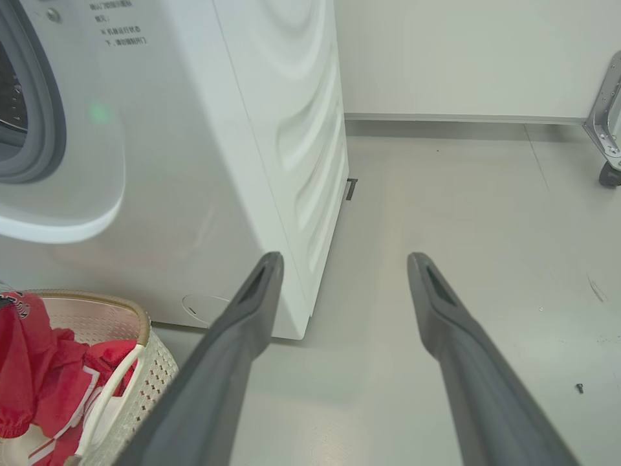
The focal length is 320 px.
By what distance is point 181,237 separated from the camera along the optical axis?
338 millimetres

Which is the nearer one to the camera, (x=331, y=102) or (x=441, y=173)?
(x=331, y=102)

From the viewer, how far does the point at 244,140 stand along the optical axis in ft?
0.926

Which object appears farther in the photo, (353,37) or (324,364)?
(353,37)

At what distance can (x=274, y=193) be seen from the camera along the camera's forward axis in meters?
0.348

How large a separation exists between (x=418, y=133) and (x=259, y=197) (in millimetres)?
725

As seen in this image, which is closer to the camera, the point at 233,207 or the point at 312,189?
the point at 233,207

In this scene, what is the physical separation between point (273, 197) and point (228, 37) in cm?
14.8

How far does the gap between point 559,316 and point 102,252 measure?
65.5 cm

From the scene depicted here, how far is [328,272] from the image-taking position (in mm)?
598

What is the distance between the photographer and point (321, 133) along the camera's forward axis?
20.95 inches

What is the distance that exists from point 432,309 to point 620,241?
70.9cm

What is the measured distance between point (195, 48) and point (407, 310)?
17.88 inches

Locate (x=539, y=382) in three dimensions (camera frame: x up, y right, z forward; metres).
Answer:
(-0.205, 0.315, 0.401)

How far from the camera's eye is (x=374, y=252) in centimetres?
61.9

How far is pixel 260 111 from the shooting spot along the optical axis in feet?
1.017

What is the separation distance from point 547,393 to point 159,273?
535mm

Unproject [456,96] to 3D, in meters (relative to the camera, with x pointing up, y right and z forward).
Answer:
(0.326, 0.345, 0.760)

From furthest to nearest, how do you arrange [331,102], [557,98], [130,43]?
[557,98] → [331,102] → [130,43]

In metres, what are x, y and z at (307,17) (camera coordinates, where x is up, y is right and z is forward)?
(0.284, -0.005, 0.435)

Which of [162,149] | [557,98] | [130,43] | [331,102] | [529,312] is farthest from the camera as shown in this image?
[557,98]

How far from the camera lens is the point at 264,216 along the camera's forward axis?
12.91 inches

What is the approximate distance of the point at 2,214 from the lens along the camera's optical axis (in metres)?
0.415
